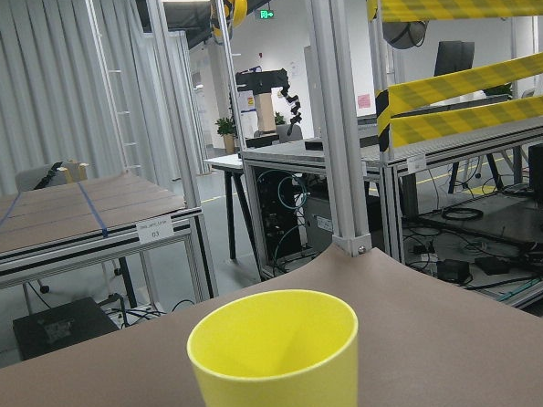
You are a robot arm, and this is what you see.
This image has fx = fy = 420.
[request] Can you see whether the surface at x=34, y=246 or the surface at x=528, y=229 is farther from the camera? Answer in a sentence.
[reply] Between the surface at x=34, y=246 and the surface at x=528, y=229, the greater distance from the camera belongs to the surface at x=528, y=229.
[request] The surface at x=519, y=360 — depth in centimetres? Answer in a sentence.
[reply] The surface at x=519, y=360 lies at roughly 27.8 cm from the camera.
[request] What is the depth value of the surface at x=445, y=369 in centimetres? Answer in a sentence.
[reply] The surface at x=445, y=369 has a depth from the camera of 28.3 cm.
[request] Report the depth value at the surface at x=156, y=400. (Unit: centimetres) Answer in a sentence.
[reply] The z-distance from the camera to the surface at x=156, y=400 is 30.0 cm.
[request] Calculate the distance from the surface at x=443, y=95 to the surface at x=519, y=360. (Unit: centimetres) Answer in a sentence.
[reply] A straight line from the surface at x=443, y=95 to the surface at x=519, y=360 would be 128.5 cm long.
